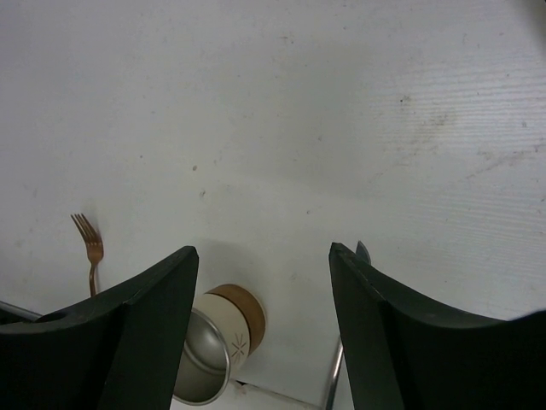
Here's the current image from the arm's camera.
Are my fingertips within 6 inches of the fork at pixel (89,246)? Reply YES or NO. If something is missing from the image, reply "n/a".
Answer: NO
